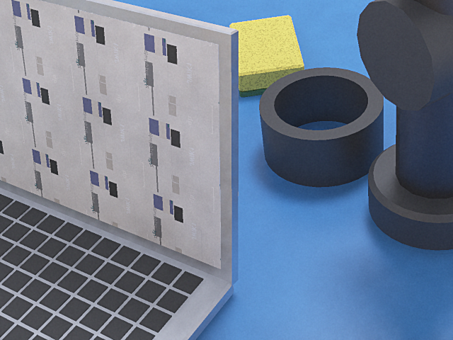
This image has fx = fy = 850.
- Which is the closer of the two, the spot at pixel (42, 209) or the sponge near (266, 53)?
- The spot at pixel (42, 209).
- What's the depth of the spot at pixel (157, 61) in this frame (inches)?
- 21 in.
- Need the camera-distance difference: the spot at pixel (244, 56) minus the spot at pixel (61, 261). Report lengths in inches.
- 7 in.
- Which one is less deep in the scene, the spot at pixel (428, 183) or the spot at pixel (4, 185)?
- The spot at pixel (428, 183).
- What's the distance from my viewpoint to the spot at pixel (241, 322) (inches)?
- 23 in.
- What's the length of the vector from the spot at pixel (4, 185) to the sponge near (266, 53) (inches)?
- 11 in.
